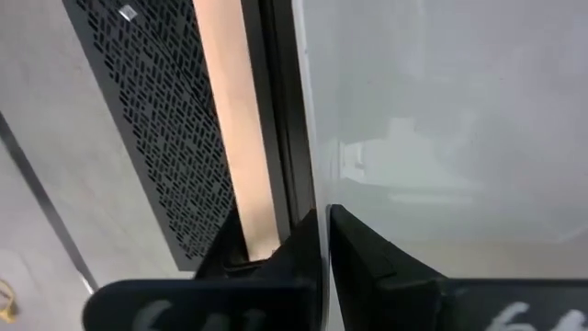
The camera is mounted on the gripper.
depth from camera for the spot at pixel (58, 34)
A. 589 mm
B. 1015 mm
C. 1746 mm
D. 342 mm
B

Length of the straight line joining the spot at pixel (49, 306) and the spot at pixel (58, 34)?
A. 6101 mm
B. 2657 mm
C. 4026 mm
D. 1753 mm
D

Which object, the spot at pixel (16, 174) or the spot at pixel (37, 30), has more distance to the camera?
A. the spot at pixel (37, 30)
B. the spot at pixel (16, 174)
B

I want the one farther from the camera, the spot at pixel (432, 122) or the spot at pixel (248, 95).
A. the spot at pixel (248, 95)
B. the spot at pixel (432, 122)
B

